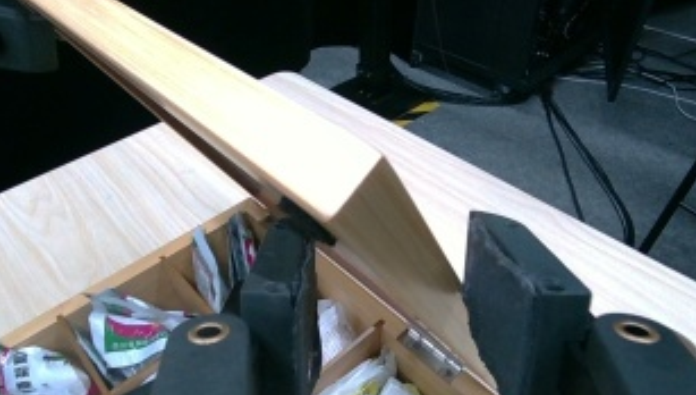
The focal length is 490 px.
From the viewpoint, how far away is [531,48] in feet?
5.425

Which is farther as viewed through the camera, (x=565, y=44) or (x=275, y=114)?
(x=565, y=44)

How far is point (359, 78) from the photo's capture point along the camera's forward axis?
176.6cm

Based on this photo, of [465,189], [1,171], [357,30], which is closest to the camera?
[465,189]

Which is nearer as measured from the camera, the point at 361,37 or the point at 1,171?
the point at 1,171

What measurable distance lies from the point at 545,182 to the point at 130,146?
1.222 m

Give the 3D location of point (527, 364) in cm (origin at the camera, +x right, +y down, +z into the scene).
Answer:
(2.7, 2.5, 7.3)

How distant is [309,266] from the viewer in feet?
0.278

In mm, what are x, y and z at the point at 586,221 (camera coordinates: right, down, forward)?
(652, 66, 1342)

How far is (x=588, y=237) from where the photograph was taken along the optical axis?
43.8 cm

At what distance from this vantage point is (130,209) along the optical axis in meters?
0.482

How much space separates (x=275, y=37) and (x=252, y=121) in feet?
5.051

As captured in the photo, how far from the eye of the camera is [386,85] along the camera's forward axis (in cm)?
176.2

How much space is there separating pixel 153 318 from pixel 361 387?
13.2 centimetres

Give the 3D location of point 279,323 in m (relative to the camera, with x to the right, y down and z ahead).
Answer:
(-0.010, 0.018, 0.071)

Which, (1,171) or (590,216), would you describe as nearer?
(1,171)

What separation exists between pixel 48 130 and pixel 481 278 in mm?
1012

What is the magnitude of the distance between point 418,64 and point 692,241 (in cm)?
109.9

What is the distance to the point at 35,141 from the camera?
901 mm

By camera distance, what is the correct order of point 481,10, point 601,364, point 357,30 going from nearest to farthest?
1. point 601,364
2. point 481,10
3. point 357,30

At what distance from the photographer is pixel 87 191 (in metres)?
0.504

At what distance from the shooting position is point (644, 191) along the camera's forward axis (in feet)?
4.646

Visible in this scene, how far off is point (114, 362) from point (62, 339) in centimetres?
3.8
